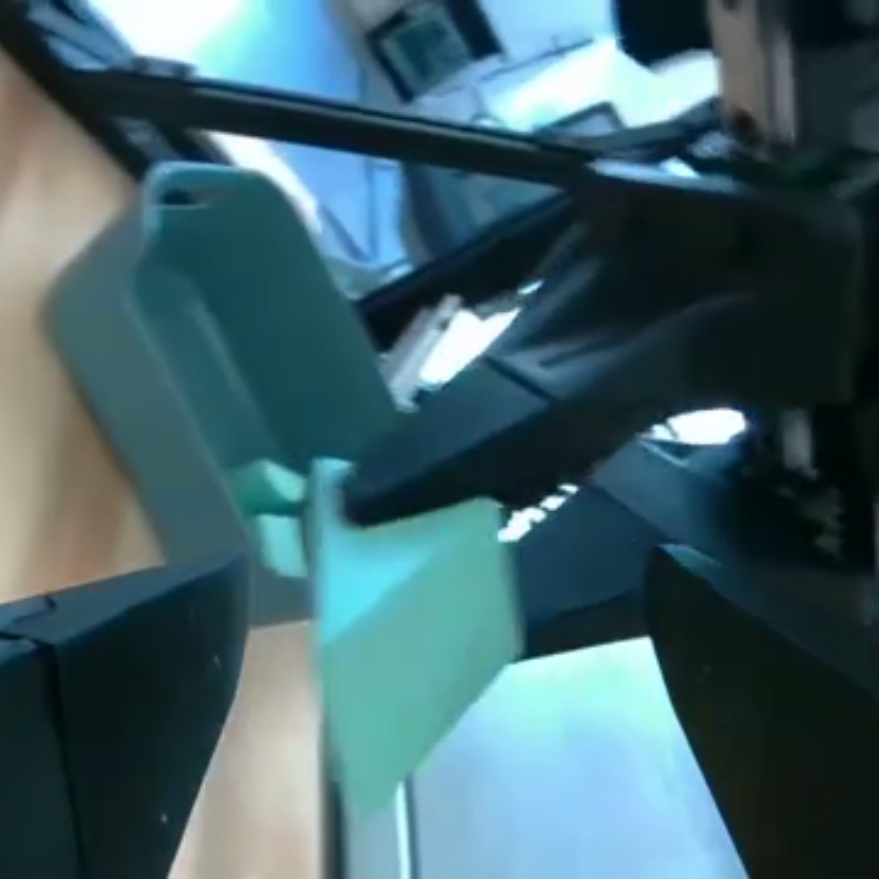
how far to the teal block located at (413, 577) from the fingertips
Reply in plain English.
Right now, the teal block located at (413, 577) is 0.4 cm from the gripper tips.
